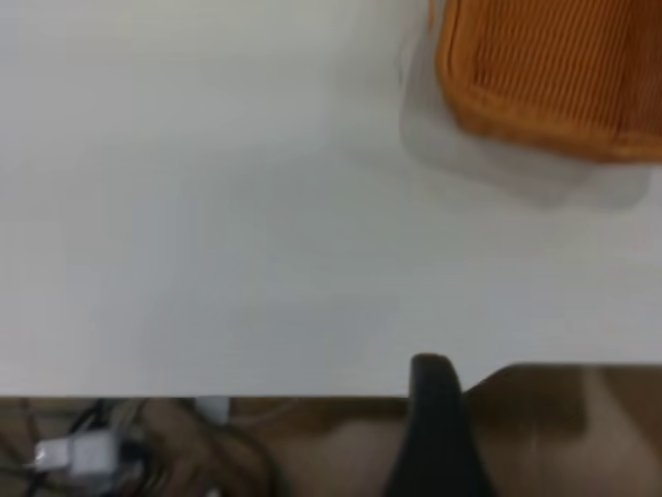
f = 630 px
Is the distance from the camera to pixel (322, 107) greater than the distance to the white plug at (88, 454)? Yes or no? No.
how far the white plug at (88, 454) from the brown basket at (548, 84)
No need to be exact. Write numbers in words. Nine hundred seventy-eight millimetres.
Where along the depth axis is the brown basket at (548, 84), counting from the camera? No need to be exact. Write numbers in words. Five hundred seventeen millimetres.
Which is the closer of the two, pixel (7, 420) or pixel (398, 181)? Pixel (398, 181).
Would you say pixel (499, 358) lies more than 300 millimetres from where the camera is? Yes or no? Yes.
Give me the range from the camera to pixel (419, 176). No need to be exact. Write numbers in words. Four hundred ninety-nine millimetres.
